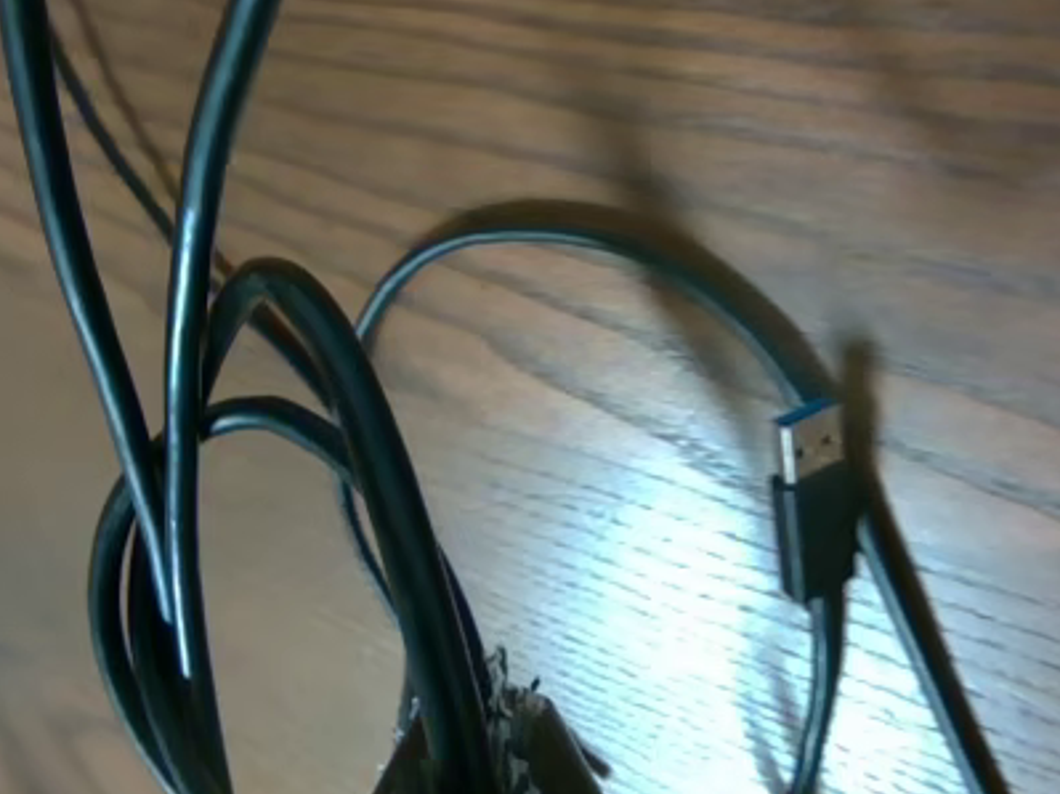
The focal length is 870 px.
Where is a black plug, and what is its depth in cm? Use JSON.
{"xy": [814, 484], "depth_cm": 16.3}
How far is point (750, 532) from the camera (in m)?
0.183
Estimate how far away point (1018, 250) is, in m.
0.142
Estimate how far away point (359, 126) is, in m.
0.203
